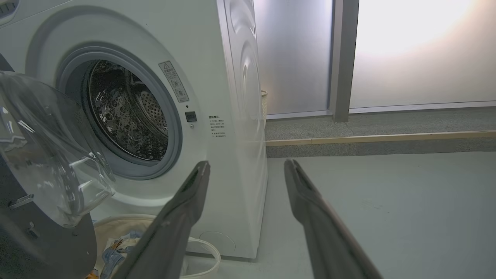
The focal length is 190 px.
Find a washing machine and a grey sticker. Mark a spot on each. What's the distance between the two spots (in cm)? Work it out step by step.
Washing machine: at (150, 60), depth ≈ 36.2 cm
Grey sticker: at (166, 65), depth ≈ 36.1 cm
Offset in the image plane ≈ 3.2 cm
Depth offset = 36.2 - 36.1 = 0.1 cm
Distance = √(offset in the image plane² + depth offset²) = √(3.2² + 0.1²) = 3.2 cm
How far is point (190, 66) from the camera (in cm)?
33.8
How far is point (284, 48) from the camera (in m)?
1.18
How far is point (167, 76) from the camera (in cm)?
37.1
